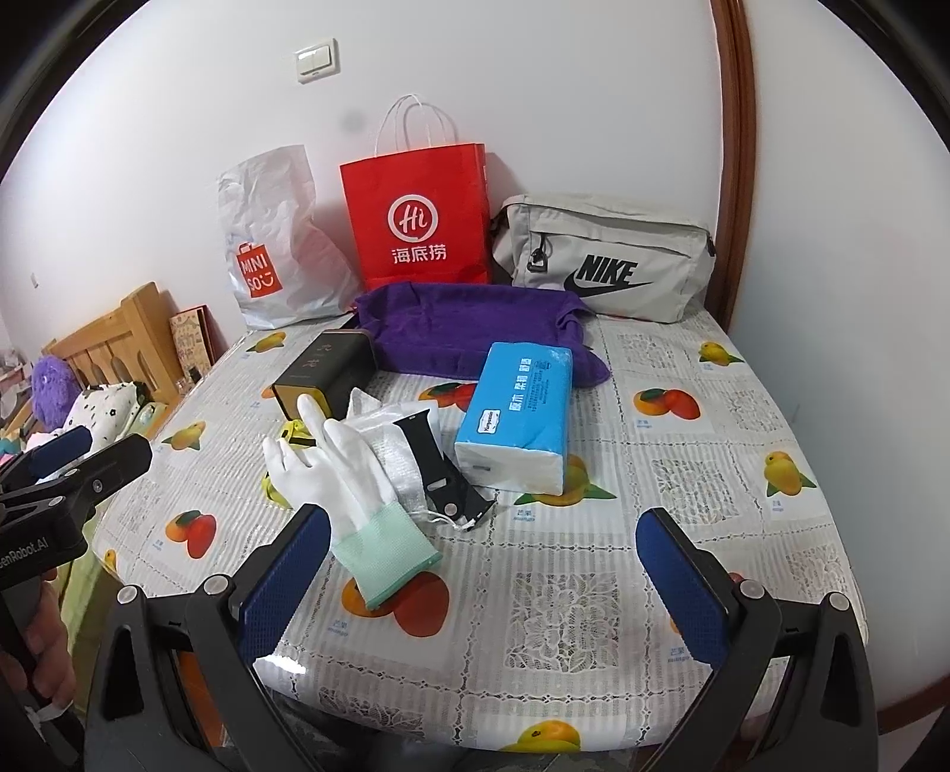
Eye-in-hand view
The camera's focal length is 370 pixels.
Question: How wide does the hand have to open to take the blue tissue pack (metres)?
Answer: Width-wise, the blue tissue pack comes in at 0.086 m.

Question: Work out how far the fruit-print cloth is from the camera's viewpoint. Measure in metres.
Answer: The depth of the fruit-print cloth is 0.211 m.

